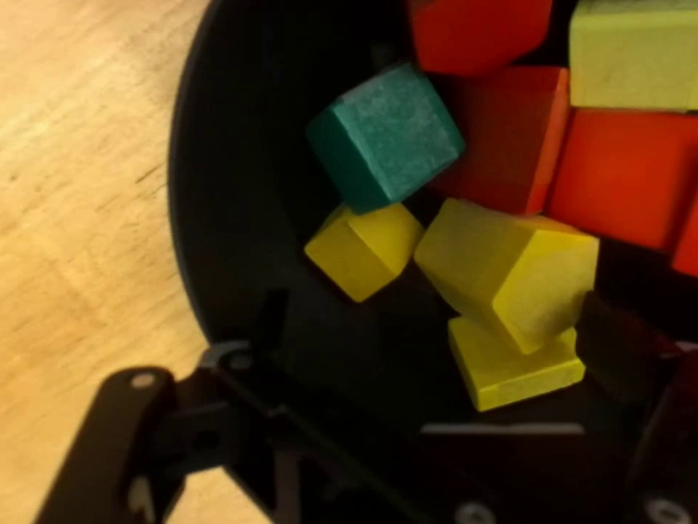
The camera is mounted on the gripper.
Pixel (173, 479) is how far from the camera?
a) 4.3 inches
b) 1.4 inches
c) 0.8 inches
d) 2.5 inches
a
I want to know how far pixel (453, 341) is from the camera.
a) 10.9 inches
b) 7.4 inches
b
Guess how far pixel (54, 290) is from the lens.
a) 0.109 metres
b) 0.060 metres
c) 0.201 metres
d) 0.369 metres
c
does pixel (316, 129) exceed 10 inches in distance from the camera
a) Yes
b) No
b
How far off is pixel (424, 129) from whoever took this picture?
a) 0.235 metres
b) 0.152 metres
b
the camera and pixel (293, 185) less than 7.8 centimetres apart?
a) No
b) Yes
a
